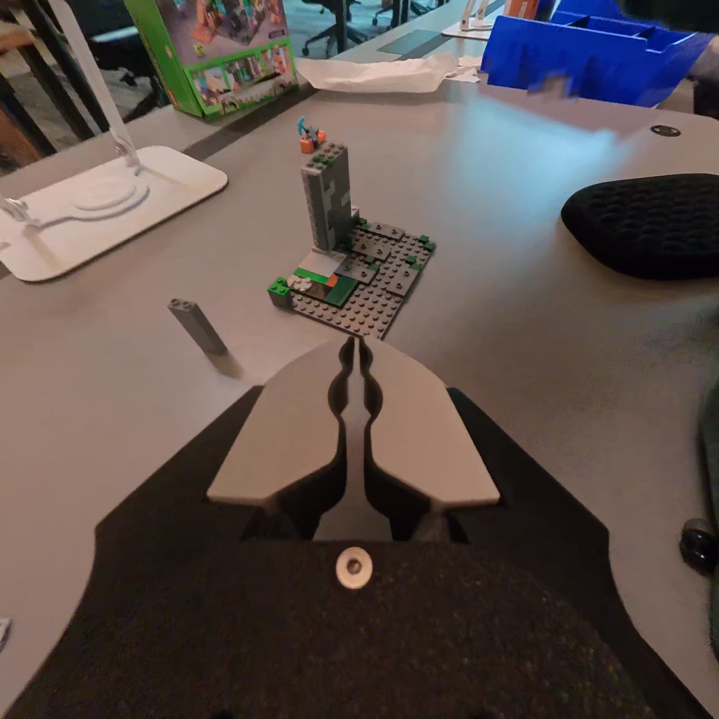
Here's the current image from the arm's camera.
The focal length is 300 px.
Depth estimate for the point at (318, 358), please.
About 10.8 cm.
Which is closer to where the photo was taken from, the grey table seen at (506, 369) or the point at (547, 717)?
The point at (547, 717).
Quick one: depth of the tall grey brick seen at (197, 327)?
About 19.4 cm.
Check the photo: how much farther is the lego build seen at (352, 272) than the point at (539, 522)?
About 19.8 cm.
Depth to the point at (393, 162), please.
About 37.3 cm.
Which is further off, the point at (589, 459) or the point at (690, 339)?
The point at (690, 339).
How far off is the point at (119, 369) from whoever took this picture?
About 21.8 cm.
